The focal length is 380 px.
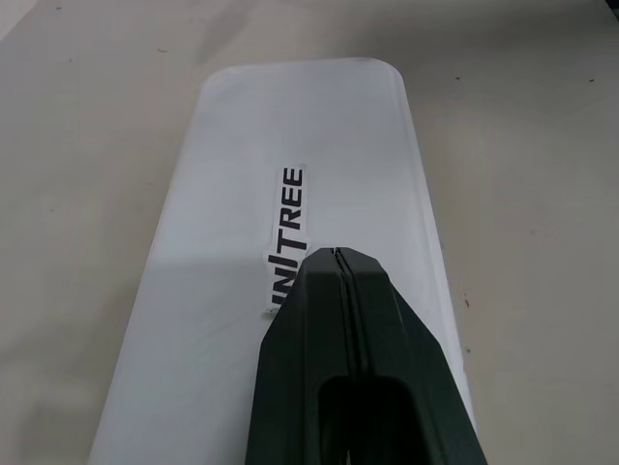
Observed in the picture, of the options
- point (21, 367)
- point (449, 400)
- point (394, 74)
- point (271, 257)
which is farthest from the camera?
point (394, 74)

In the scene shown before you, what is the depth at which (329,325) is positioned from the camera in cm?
6.3

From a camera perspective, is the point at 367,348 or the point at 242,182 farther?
the point at 242,182

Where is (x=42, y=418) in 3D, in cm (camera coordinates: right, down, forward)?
(-8.0, 5.6, 11.3)

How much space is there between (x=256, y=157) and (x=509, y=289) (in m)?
0.092

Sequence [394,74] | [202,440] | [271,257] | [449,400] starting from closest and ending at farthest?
[449,400] < [202,440] < [271,257] < [394,74]

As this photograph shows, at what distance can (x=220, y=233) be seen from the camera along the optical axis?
11.1 centimetres

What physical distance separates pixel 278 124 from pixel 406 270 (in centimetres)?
7.0

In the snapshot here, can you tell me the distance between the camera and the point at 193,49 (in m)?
0.222

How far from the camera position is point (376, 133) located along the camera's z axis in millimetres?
127

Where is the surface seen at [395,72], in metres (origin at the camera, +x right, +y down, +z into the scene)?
(0.033, -0.063, 0.148)

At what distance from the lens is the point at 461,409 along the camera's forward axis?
5.6 centimetres

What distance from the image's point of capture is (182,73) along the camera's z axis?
20.9cm

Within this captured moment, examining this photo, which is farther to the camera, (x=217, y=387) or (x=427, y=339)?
(x=217, y=387)

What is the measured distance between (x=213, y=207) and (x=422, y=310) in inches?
2.69

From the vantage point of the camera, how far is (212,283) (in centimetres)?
10.1

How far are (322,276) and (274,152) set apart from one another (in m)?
0.063

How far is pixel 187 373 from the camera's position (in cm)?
8.8

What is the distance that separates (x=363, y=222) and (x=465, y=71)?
121 mm

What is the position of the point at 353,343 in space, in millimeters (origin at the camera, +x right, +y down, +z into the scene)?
(7, 18, 62)

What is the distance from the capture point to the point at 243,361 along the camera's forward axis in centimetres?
8.6

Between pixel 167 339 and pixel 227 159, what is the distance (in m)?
0.064
